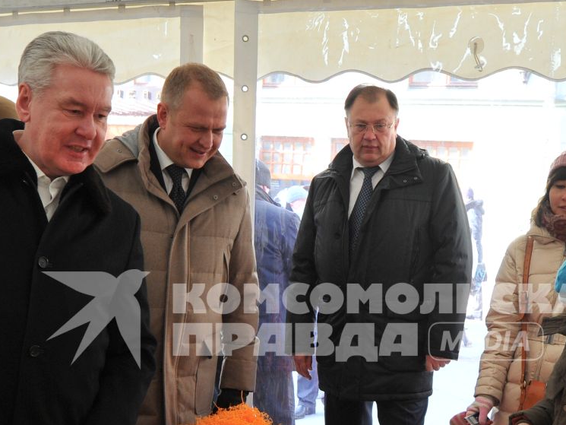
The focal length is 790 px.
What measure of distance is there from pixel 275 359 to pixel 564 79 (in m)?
2.13

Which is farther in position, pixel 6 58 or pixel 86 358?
pixel 6 58

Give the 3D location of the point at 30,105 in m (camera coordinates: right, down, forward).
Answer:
(-0.59, -0.24, 1.96)

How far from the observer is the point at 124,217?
7.05ft

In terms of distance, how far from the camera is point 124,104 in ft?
18.7

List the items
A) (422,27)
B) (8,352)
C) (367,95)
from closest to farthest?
1. (8,352)
2. (367,95)
3. (422,27)

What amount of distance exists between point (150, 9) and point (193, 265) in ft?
8.40

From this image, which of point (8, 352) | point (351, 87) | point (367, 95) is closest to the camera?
point (8, 352)

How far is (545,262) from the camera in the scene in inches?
123

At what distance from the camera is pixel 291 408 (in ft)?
14.8

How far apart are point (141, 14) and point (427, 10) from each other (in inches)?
67.2

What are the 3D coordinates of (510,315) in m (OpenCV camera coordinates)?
(0.94, 0.42, 3.18)

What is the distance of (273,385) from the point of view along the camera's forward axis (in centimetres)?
451

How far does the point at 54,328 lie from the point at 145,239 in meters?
0.81

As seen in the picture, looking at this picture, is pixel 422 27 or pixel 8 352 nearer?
pixel 8 352

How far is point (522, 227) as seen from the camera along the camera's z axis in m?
4.31

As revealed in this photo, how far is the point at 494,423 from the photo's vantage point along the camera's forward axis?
3.29 metres

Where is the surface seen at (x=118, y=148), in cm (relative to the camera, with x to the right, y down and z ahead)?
(-55, -21, 278)

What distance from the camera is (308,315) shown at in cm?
365

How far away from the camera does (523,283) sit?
317cm

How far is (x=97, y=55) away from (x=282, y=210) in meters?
2.76

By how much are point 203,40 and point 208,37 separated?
3 cm

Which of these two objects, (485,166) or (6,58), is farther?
(6,58)
